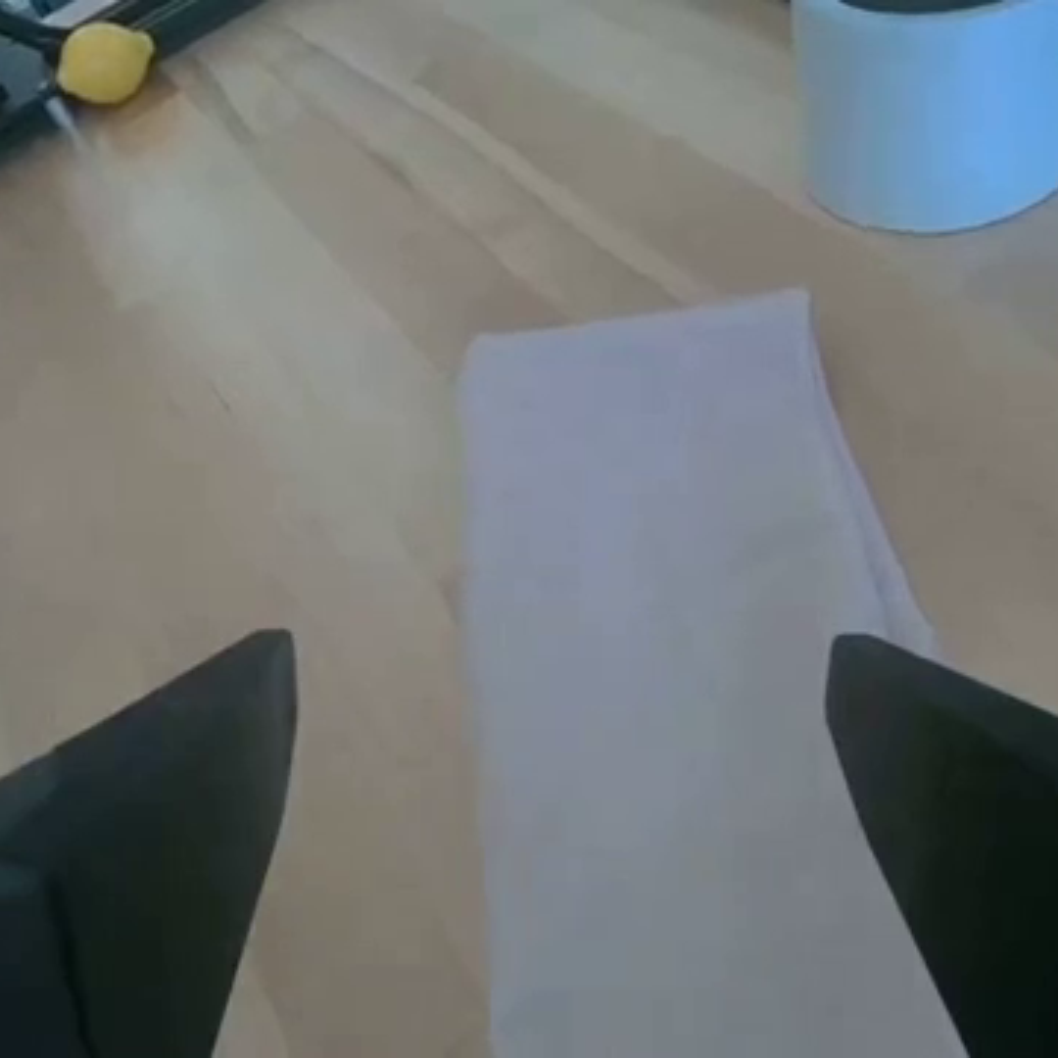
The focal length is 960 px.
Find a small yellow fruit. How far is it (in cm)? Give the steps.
Position in the image: (110, 54)
Endpoints: (64, 52), (146, 75)
Apparent size = √((146 − 64)² + (75 − 52)²) = 85 px
True size ≈ 4.8 cm
Depth = focal length × true size / apparent size = 960 × 4.8 / 85 = 54.2 cm
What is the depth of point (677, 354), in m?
0.299
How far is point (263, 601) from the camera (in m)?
0.307
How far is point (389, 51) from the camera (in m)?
0.520
